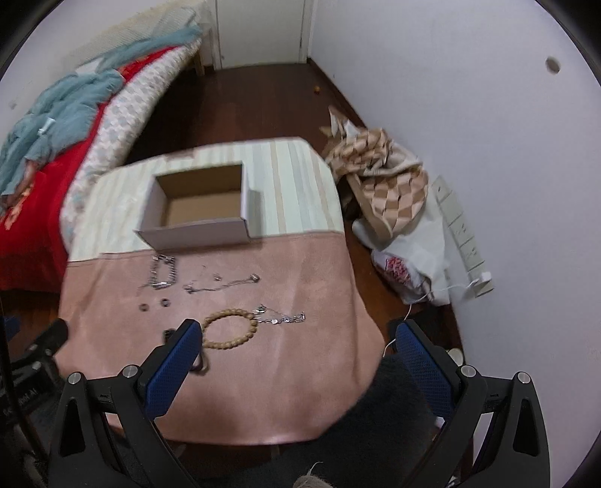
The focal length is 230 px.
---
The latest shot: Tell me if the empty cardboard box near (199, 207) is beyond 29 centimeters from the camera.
Yes.
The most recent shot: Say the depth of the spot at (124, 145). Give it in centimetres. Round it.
~51 centimeters.
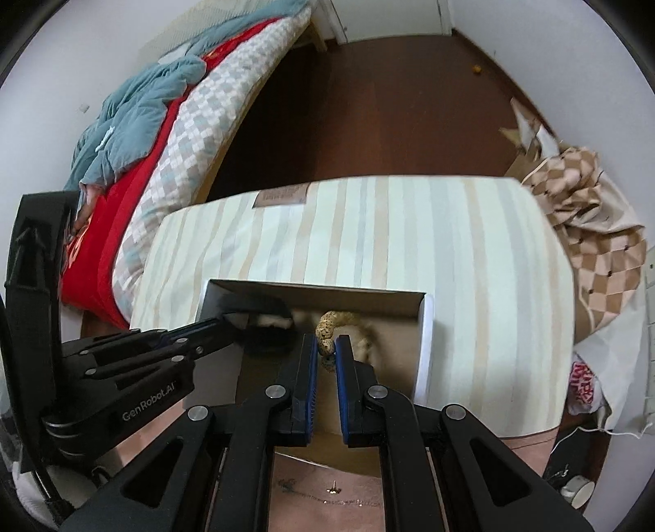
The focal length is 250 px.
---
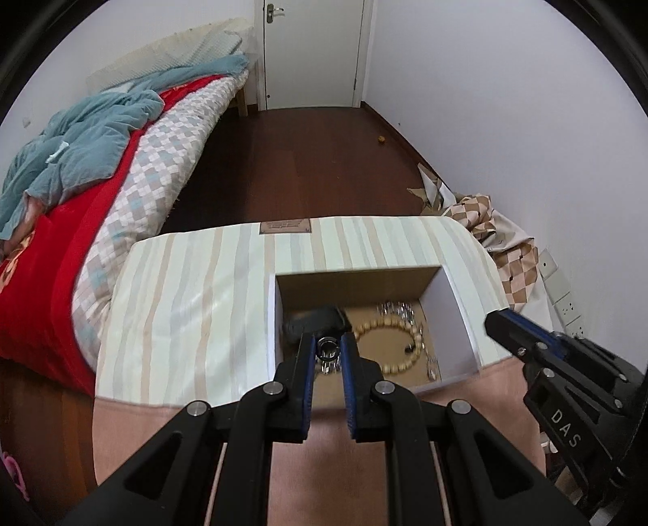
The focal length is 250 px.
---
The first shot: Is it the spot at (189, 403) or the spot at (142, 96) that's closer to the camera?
The spot at (189, 403).
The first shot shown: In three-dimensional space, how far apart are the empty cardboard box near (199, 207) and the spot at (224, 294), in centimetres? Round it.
~17 centimeters.
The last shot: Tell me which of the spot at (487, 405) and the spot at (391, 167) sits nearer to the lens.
The spot at (487, 405).
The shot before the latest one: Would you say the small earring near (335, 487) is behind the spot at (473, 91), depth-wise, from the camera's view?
No.
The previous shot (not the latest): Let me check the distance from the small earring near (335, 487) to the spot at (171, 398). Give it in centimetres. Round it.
~17 centimeters.
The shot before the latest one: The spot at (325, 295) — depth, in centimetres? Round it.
~18 centimeters.
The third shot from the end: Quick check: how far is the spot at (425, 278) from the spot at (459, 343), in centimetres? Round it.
~33 centimeters.
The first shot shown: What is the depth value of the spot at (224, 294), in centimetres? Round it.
~33 centimeters.
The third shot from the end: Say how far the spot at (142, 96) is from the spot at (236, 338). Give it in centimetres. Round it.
~98 centimeters.
